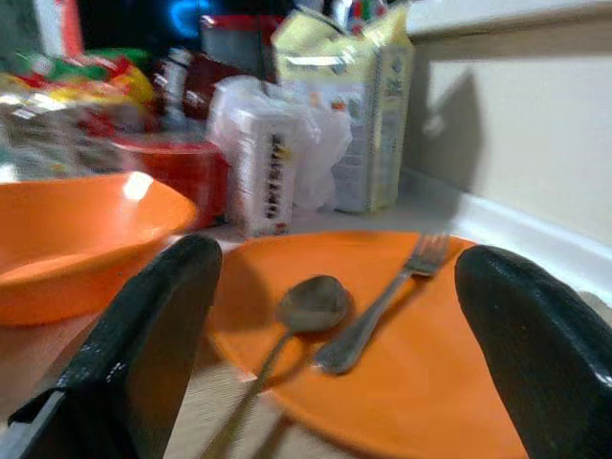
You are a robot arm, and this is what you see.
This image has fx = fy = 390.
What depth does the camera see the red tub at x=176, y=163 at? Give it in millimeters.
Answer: 336 millimeters
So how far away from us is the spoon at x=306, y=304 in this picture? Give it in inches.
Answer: 9.6 inches
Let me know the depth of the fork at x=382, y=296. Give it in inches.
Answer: 10.1 inches
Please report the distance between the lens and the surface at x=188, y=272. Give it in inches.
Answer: 3.3 inches
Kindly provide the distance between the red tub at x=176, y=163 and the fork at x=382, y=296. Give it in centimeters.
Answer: 20.8 centimeters
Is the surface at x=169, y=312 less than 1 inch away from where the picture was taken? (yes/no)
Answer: no
